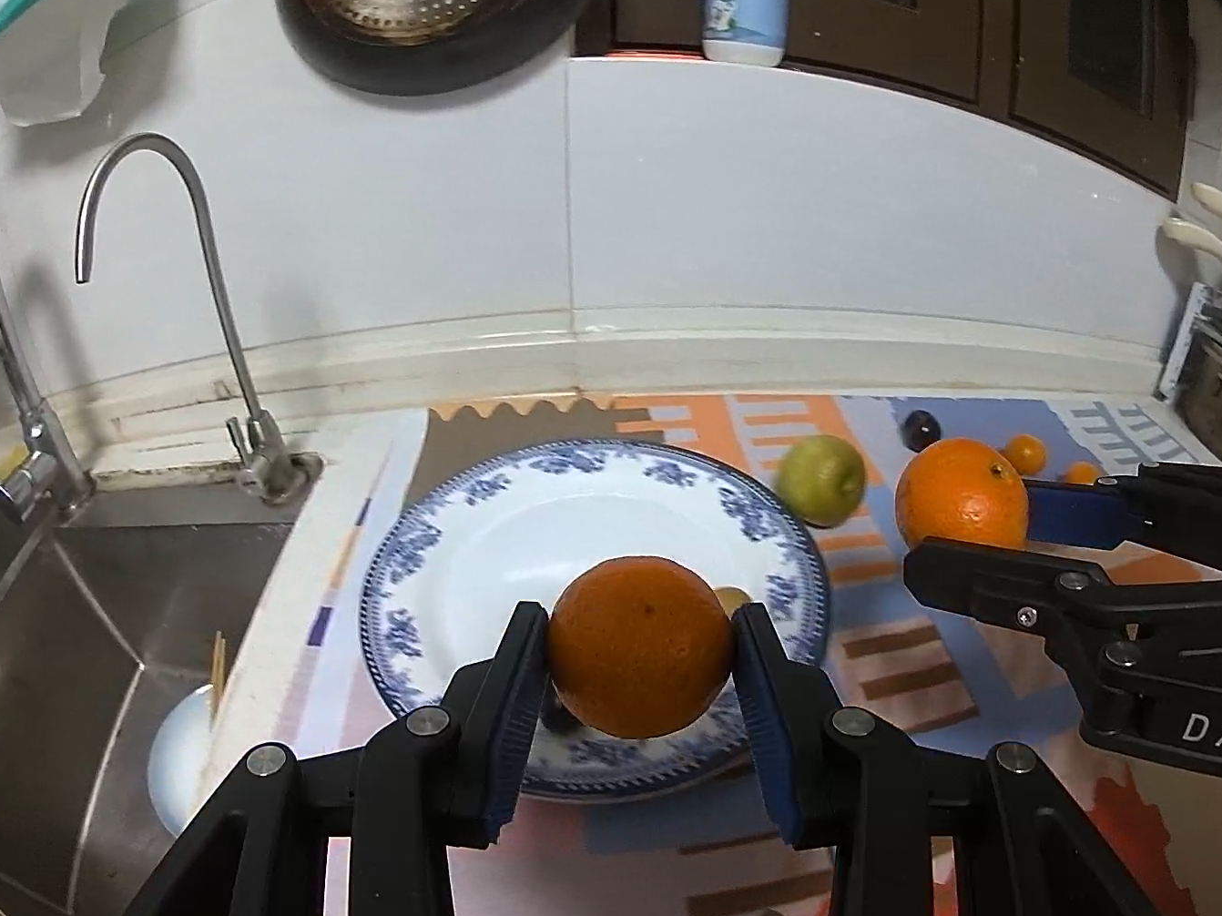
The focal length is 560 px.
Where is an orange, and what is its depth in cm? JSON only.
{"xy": [637, 630], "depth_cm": 10.6}
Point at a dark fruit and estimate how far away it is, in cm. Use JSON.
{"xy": [921, 429], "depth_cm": 35.2}
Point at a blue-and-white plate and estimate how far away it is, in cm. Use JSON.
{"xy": [506, 532], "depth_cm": 28.8}
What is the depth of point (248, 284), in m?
0.339
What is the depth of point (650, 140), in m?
0.327
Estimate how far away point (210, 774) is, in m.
0.162
